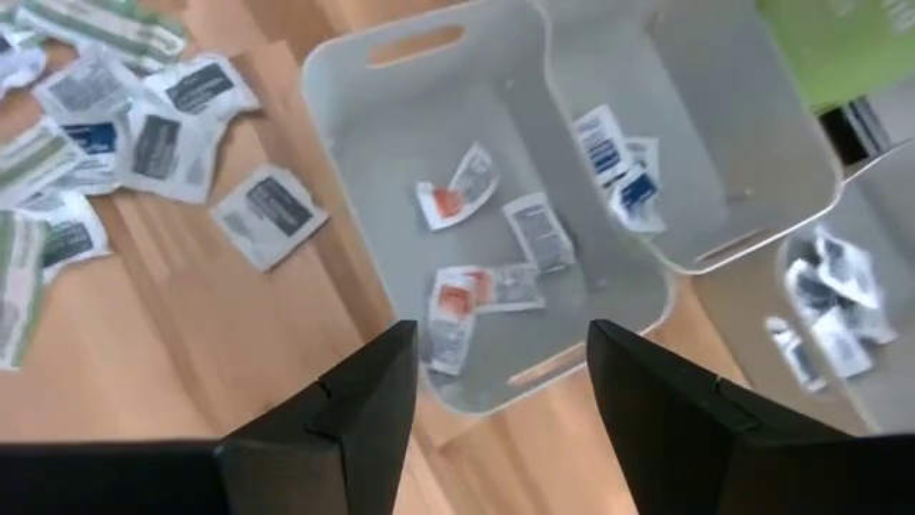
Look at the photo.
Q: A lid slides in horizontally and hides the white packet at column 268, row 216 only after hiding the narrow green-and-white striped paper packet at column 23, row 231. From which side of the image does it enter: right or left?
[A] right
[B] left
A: B
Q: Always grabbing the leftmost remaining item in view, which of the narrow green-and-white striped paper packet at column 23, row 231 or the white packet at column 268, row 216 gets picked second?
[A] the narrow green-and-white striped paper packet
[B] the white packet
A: B
